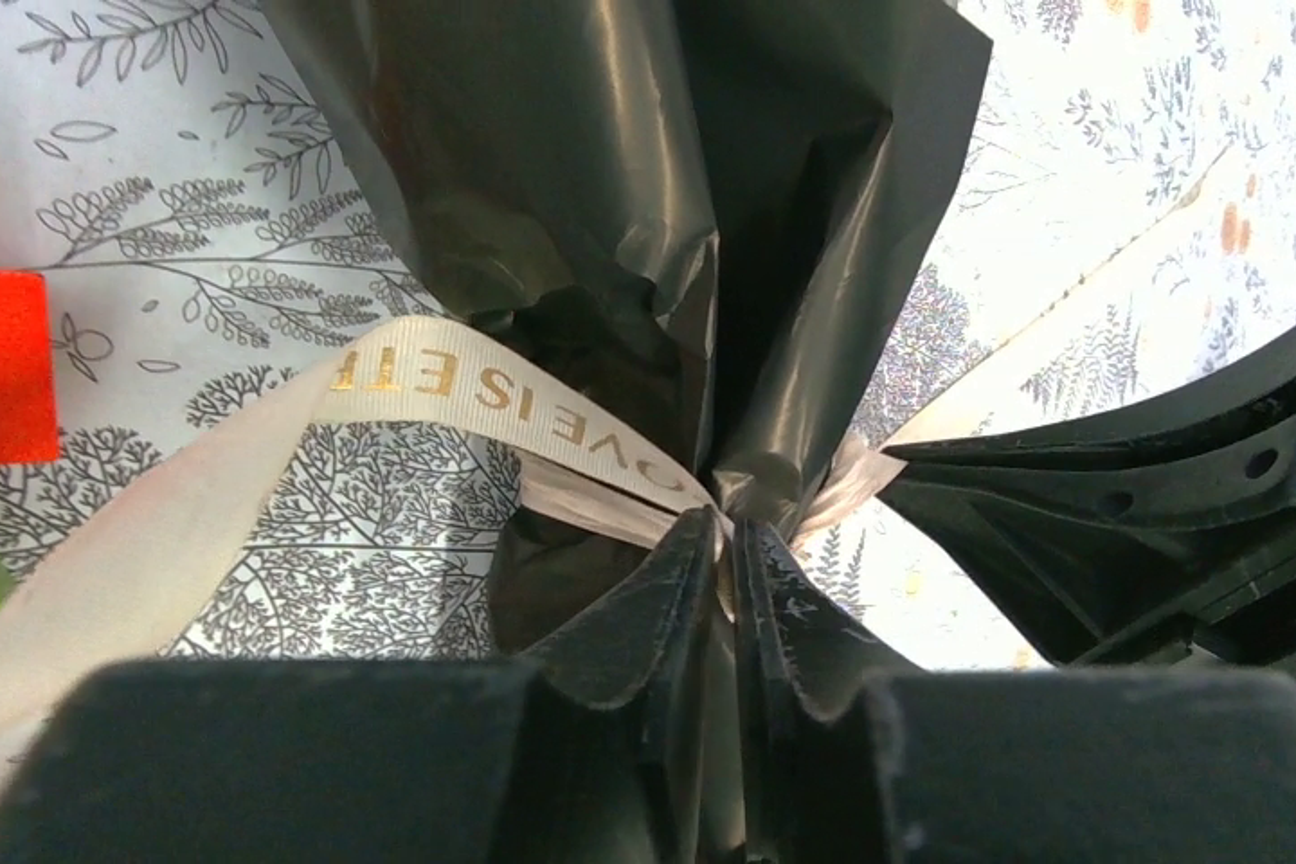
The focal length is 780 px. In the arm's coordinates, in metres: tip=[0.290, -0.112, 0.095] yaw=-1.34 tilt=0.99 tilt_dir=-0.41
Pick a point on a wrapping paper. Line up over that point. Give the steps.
Wrapping paper: pixel (162, 189)
Going straight down, the gripper lands at: (615, 505)
Gap right in the image ≈ -0.075 m
Gap up in the image ≈ 0.067 m
Image right, in the arm's axes = (cos(yaw), sin(yaw)) = (cos(-1.34), sin(-1.34)) = (0.229, -0.973)
Image up, in the arm's axes = (-sin(yaw), cos(yaw)) = (0.973, 0.229)
Move = gap right × image right + gap up × image up = -0.075 × (0.229, -0.973) + 0.067 × (0.973, 0.229) = (0.048, 0.088) m
Target = tip + move = (0.290, -0.112) + (0.048, 0.088) = (0.338, -0.024) m
Distance to move = √(0.048² + 0.088²) = 0.100 m
Lined up to begin with (within 0.02 m)? 0.100 ≥ 0.02, so no
